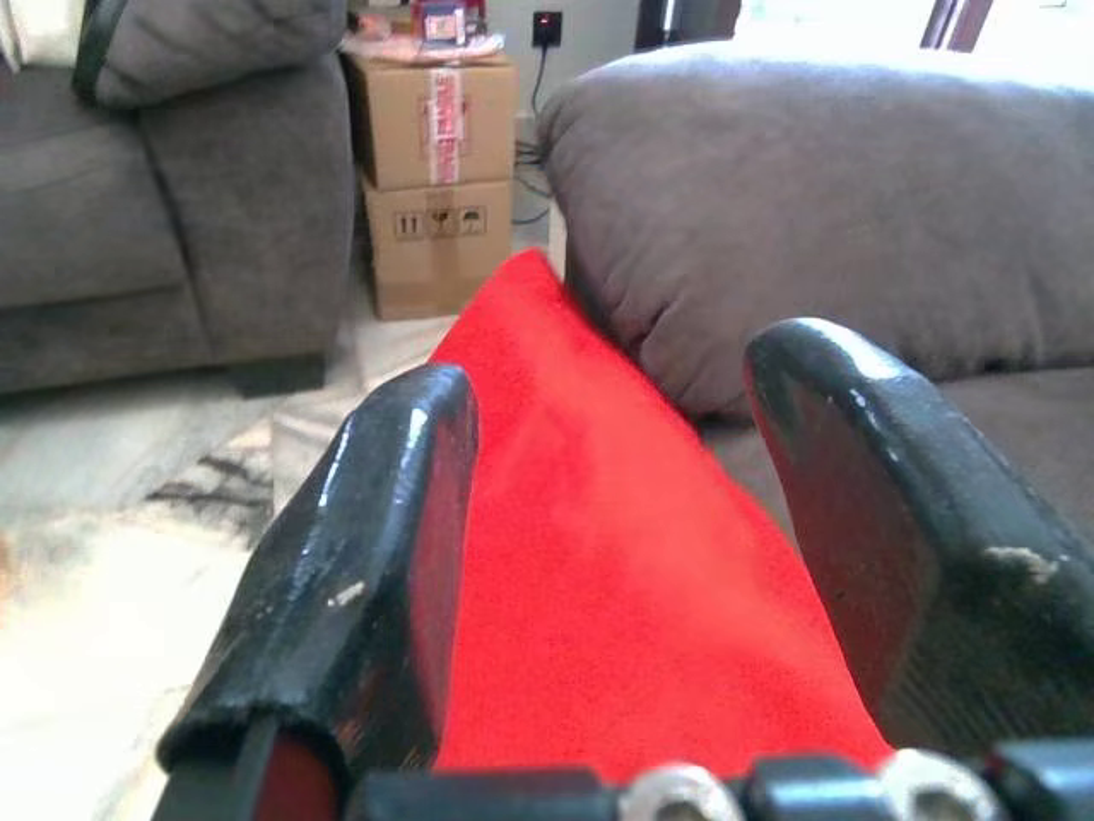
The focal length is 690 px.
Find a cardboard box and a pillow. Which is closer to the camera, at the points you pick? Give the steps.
Cardboard box: at (438, 124), depth ≈ 103.0 cm
Pillow: at (149, 52), depth ≈ 69.9 cm
Compare the depths: 69.9 < 103.0
Closer: pillow
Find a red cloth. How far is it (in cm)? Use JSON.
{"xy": [643, 628], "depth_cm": 24.9}
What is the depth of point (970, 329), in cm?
38.5
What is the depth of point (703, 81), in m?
0.386
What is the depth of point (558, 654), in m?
0.263
